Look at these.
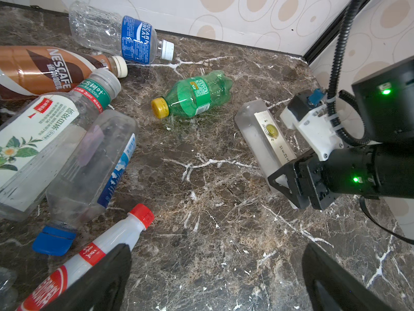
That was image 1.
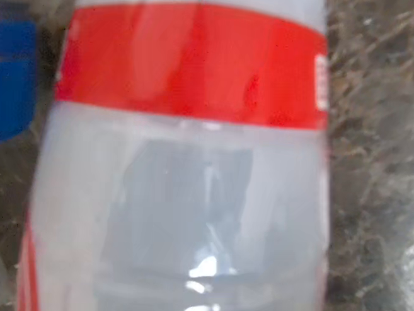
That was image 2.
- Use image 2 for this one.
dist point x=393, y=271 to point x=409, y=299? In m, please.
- 0.008 m.
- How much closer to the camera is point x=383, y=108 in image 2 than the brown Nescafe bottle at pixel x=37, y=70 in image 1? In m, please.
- 0.134 m.
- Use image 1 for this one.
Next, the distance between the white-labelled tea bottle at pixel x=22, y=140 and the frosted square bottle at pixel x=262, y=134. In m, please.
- 0.326 m.
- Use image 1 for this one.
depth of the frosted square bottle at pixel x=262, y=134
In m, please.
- 0.326 m.
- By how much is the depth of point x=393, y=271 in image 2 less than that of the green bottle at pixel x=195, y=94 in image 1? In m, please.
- 0.191 m.
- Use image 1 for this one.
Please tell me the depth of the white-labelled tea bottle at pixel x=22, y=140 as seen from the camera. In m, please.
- 0.188 m.
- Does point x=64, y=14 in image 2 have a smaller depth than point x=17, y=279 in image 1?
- Yes.
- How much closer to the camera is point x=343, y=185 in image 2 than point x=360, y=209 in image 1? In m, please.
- 0.301 m.
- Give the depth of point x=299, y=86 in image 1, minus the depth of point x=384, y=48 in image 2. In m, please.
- 0.430 m.
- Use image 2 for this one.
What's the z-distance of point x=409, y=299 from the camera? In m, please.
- 0.103 m.
